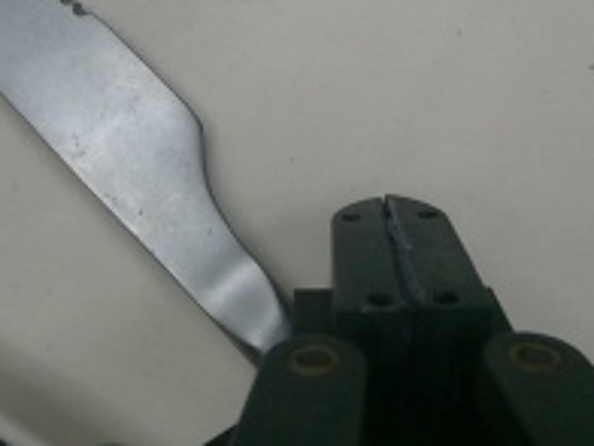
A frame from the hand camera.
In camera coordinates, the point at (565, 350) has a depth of 7.2cm.
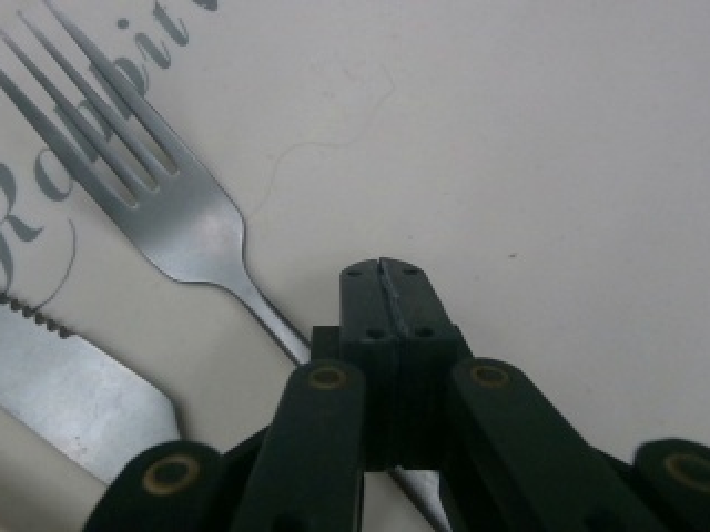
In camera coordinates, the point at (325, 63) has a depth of 12.6cm.
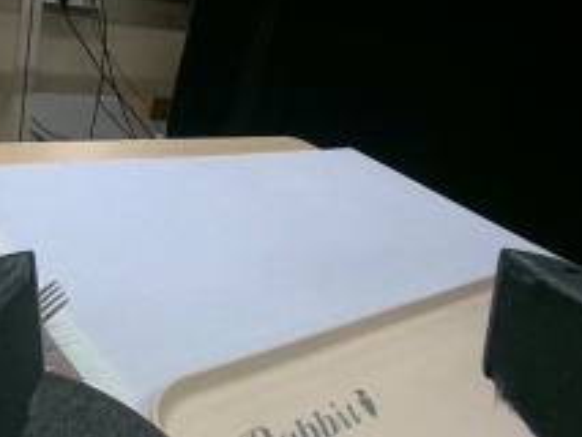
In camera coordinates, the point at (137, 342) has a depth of 32.0cm.
